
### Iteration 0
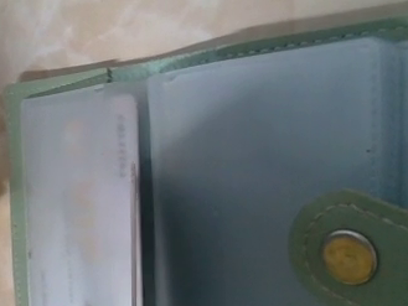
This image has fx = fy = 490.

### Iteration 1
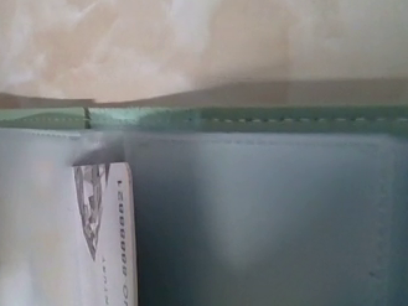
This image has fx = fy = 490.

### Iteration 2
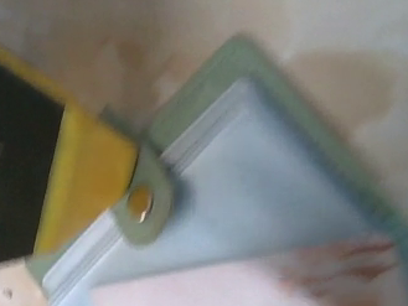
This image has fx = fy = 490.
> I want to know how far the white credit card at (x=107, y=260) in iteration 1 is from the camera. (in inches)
3.9
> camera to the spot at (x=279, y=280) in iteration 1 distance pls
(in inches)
3.3

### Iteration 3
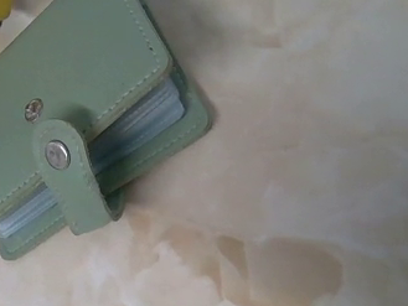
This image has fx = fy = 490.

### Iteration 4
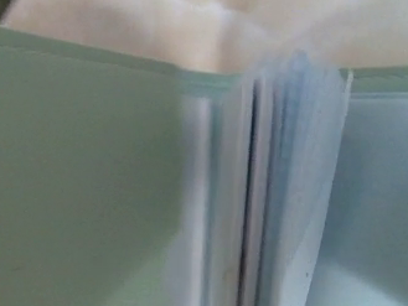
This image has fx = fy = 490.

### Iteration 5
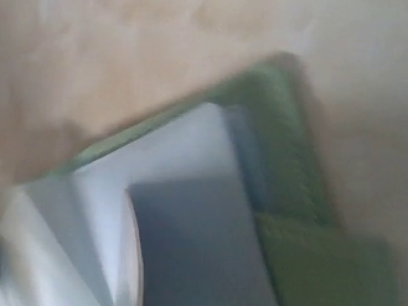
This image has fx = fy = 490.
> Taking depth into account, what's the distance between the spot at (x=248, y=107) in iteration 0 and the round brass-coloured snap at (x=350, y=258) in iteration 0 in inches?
1.6
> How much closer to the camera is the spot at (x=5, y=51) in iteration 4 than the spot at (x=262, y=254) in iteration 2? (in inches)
1.9
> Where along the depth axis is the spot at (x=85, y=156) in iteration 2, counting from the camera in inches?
4.2
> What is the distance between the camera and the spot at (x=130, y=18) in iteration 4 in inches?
6.2
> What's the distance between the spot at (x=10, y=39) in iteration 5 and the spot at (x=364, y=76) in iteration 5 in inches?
4.4
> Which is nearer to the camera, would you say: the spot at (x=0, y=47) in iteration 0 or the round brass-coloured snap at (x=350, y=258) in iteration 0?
round brass-coloured snap at (x=350, y=258) in iteration 0
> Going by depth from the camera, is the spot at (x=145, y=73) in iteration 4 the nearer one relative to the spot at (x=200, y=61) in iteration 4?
yes
